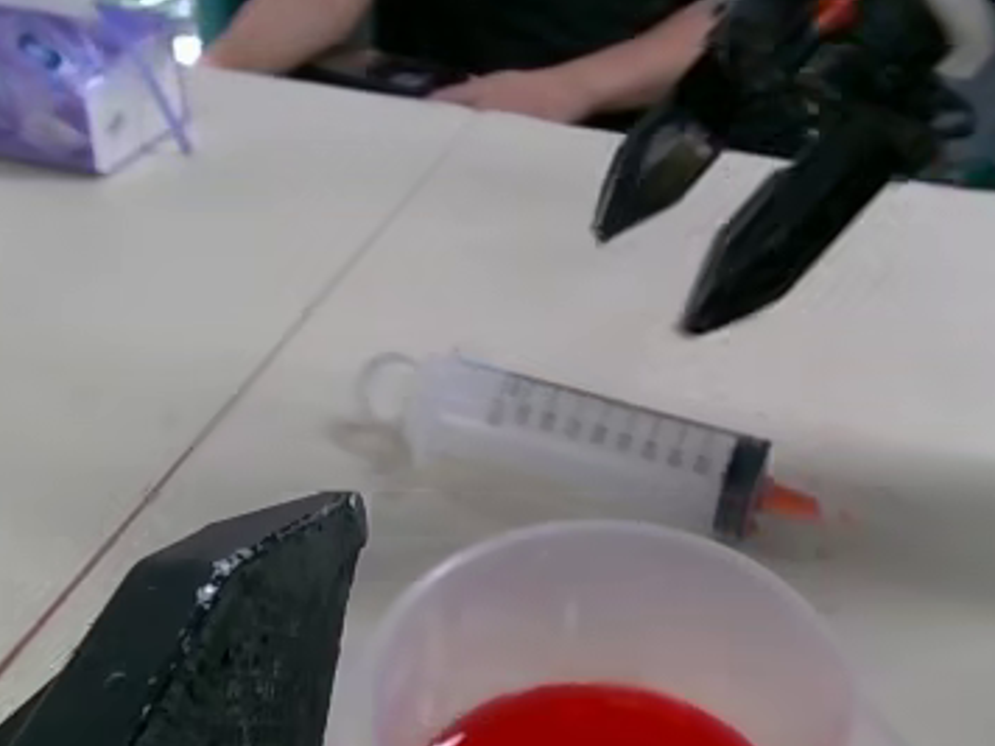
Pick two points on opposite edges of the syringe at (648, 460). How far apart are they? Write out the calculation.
Real size ≈ 18.2 cm
Endpoints: (362, 392), (818, 501)
Size in the image = √((818 − 362)² + (501 − 392)²) = 469 px
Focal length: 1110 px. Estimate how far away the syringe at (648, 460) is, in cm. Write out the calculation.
Distance from the camera = focal length × real size / size in the image = 1110 × 18.2 / 469 = 43.1 cm
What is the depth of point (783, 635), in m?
0.239
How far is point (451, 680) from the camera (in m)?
0.237
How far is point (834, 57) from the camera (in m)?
0.292
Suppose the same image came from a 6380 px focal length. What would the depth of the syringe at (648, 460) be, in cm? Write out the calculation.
Distance from the camera = focal length × real size / size in the image = 6380 × 18.2 / 469 = 247.6 cm
